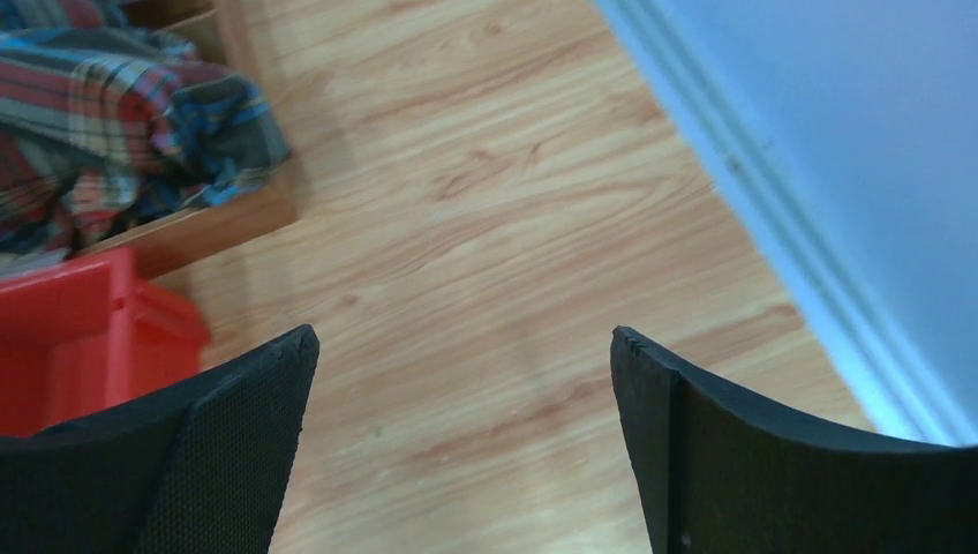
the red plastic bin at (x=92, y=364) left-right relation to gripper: left
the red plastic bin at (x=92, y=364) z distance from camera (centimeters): 32.5
